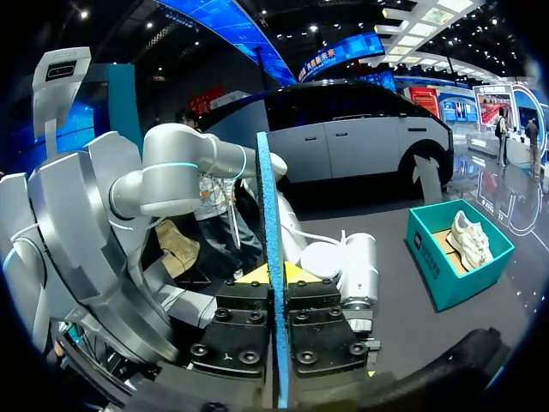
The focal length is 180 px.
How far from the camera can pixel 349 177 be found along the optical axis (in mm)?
2466

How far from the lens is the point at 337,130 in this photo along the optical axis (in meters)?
2.259

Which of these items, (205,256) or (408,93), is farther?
(408,93)

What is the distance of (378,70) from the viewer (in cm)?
377.7

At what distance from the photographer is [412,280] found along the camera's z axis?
0.412 metres

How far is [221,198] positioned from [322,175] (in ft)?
5.246

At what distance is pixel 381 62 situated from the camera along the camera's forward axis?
3669 millimetres

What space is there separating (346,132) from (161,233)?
2.615 metres

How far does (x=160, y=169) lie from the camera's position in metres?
0.279

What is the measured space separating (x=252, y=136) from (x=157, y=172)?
247.2 centimetres

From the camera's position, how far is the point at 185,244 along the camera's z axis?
5.612 feet

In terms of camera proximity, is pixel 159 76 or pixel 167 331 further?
pixel 159 76

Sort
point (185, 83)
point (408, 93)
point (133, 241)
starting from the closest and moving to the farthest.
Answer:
1. point (133, 241)
2. point (408, 93)
3. point (185, 83)

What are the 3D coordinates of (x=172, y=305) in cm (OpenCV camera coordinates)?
(-60.4, 61.7, 77.9)

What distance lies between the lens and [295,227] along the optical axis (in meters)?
0.529

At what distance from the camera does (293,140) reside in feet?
8.080

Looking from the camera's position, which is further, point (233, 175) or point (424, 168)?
point (424, 168)

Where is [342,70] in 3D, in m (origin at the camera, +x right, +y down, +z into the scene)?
(1.857, -3.656, 4.073)

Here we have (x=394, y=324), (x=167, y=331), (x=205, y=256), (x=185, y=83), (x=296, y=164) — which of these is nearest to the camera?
(x=394, y=324)

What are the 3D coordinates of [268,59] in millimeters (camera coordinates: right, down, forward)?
(-322, -4355, 4535)

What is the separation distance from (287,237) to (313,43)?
20.117ft

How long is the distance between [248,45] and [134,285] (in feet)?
21.489

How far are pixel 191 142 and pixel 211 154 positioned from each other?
0.210 ft
